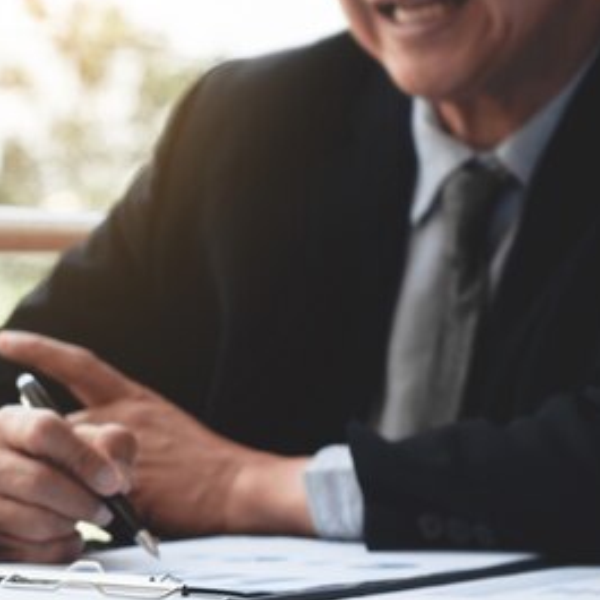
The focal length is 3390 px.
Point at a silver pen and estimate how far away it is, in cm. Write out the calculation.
Location: (109, 501)
Endpoints: (21, 376), (157, 558)
Apparent size = √((157 − 21)² + (558 − 376)²) = 227 px
Physical size ≈ 11.7 cm
Depth = focal length × physical size ÷ apparent size = 3390 × 11.7 ÷ 227 = 174.7 cm
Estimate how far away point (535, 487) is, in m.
1.66
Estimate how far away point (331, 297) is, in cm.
194.3
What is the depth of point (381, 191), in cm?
193.7
